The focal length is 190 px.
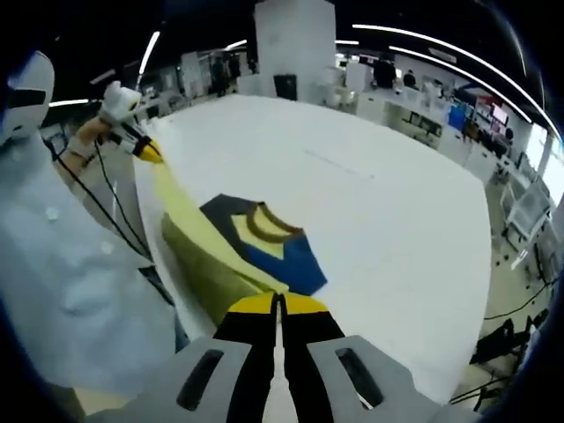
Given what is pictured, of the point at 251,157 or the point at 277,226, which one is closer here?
the point at 277,226

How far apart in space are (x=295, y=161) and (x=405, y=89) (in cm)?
208.5

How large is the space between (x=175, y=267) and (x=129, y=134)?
0.942 ft

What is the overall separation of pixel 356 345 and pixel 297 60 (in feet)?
10.624

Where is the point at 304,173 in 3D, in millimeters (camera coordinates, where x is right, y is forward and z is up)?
(73, 528, 112)

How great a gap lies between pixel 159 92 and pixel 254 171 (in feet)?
18.279

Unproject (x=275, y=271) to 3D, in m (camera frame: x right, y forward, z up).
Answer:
(-0.006, 0.313, -0.104)

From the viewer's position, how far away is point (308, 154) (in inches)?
24.08

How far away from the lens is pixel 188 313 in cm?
25.7

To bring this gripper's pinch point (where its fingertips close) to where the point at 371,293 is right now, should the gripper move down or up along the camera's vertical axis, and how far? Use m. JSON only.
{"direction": "down", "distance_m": 0.084}

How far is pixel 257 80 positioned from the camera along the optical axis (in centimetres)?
182.5

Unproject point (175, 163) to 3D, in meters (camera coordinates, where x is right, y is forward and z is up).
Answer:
(-0.410, 0.645, 0.193)

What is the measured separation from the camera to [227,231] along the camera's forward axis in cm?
38.4

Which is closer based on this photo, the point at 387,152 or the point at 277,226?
the point at 277,226

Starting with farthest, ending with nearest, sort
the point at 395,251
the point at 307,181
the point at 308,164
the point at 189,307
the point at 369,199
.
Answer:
the point at 308,164 > the point at 307,181 > the point at 369,199 > the point at 395,251 > the point at 189,307

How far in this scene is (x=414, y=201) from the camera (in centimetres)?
42.2

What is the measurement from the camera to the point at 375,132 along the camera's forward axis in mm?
779

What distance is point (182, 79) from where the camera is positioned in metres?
3.875

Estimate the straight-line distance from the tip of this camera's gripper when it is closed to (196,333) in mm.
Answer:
225

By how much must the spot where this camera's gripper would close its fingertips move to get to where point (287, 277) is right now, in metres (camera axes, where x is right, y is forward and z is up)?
(0.004, 0.177, -0.056)

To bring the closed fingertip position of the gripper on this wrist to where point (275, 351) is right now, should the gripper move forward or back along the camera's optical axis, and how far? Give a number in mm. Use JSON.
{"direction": "forward", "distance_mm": 87}

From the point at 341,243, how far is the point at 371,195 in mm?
188

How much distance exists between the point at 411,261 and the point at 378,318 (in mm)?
144

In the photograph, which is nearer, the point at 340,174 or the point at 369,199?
the point at 369,199

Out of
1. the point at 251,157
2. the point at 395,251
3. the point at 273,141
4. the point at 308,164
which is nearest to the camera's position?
the point at 395,251

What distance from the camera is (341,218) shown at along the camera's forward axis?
1.296 ft

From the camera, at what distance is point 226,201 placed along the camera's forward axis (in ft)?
1.495
